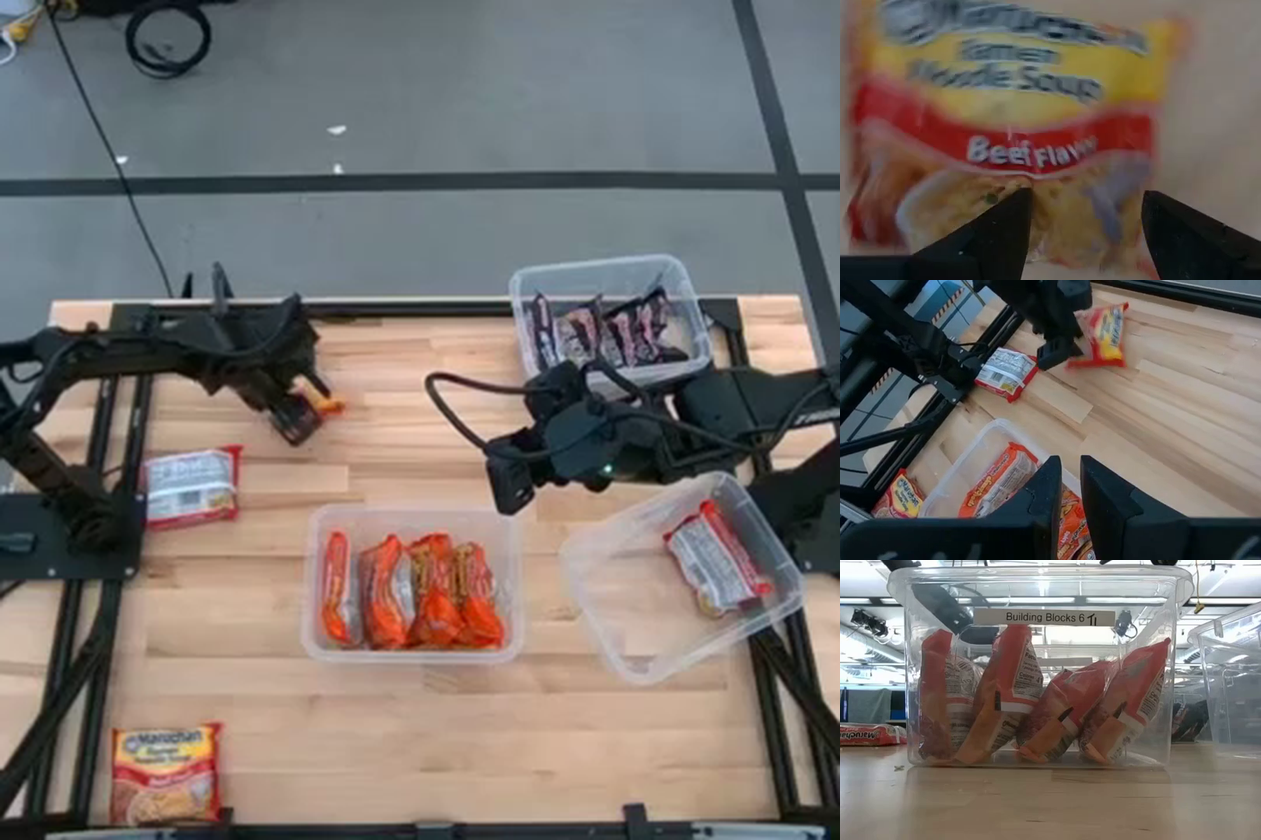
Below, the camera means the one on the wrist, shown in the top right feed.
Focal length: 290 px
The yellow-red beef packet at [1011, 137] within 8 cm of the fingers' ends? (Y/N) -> Y
